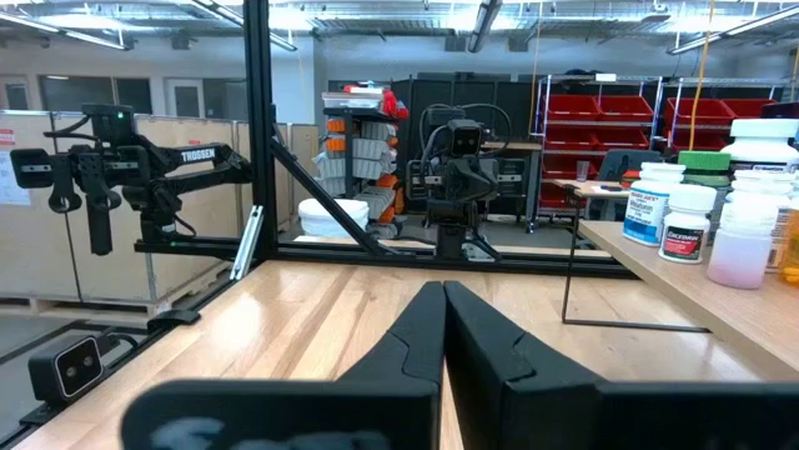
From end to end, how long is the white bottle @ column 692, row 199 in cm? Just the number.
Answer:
6.8
